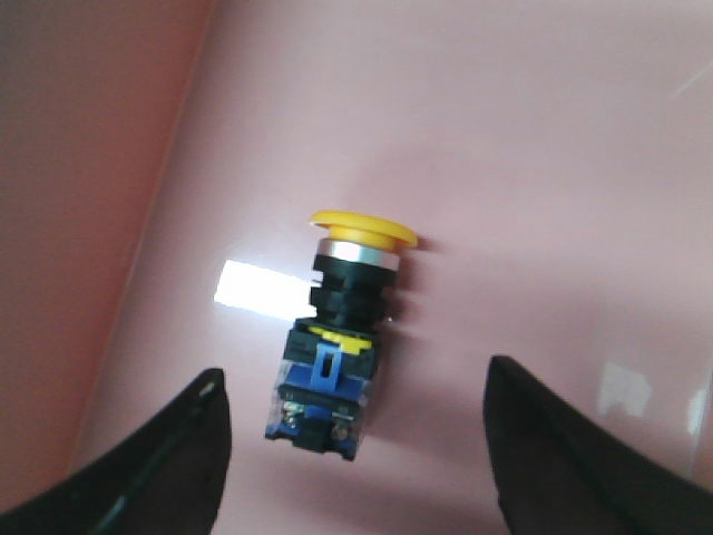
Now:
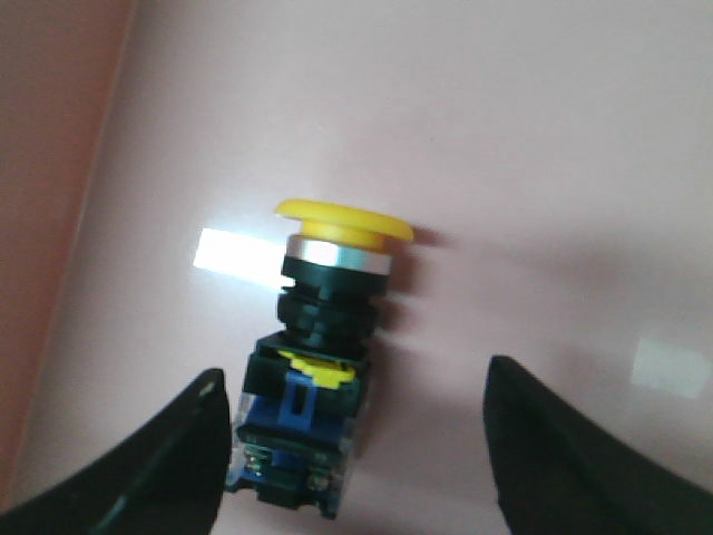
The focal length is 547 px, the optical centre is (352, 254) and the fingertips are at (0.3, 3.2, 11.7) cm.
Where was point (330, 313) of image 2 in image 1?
[352, 299]
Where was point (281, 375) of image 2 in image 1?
[313, 345]
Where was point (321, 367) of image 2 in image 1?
[346, 337]
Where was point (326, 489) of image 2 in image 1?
[346, 439]
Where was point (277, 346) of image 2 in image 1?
[311, 324]
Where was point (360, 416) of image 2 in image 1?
[374, 380]
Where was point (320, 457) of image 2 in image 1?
[343, 410]
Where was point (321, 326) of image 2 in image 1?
[345, 308]
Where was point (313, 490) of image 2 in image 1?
[336, 440]
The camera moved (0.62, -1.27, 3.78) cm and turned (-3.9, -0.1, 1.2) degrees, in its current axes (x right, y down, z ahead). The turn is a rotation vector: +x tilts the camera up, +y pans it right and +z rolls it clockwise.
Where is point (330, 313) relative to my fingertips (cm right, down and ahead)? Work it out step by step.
In image 1: (352, 299)
Lens distortion: small
With the camera's turn undone = (352, 299) rotated by (3.9, 0.1, -1.2) degrees = (354, 262)
Disparity in y = 262 - 313 = -51 px
Pixels from centre = 262 - 254 = 8 px
Depth = (focal length * move down - pixels from centre * move ahead) / disparity = (547 * (-1.27) - 8 * 3.78) / (-51) = (-694.69 - 30.24) / (-51) = -724.93 / (-51) = 14.2 cm
Right of the camera = (x - centre x) * depth / focal length = (330 - 352) * 14.2 / 547 = -0.6 cm
Down from the camera = (y - centre y) * depth / focal length = (313 - 254) * 14.2 / 547 = 1.5 cm
From the fingertips = (right, down, depth) - fingertips = (-0.6, 1.5, 14.2) - (0.3, 3.2, 11.7) = (-0.9, -1.7, 2.5) cm
Between the fingers? no
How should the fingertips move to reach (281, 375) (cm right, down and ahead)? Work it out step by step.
In image 1: (313, 345)
Lens distortion: small
With the camera's turn undone = (313, 345) rotated by (3.9, 0.1, -1.2) degrees = (316, 308)
Disparity in y = 308 - 375 = -67 px
Pixels from centre = 308 - 254 = 54 px
Depth = (focal length * move down - pixels from centre * move ahead) / disparity = (547 * (-1.27) - 54 * 3.78) / (-67) = (-694.69 - 204.12) / (-67) = -898.81 / (-67) = 13.4 cm
Right of the camera = (x - centre x) * depth / focal length = (281 - 352) * 13.4 / 547 = -1.7 cm
Down from the camera = (y - centre y) * depth / focal length = (375 - 254) * 13.4 / 547 = 3.0 cm
From the fingertips = (right, down, depth) - fingertips = (-1.7, 3.0, 13.4) - (0.3, 3.2, 11.7) = (-2.0, -0.2, 1.7) cm
Between the fingers? no
